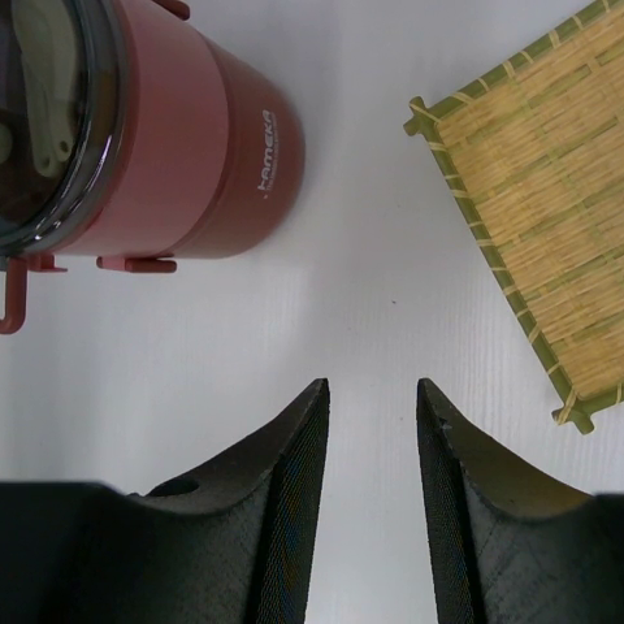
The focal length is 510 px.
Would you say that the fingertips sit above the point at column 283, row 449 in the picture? yes
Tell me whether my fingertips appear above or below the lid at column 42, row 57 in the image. below
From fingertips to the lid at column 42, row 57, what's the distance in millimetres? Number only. 217
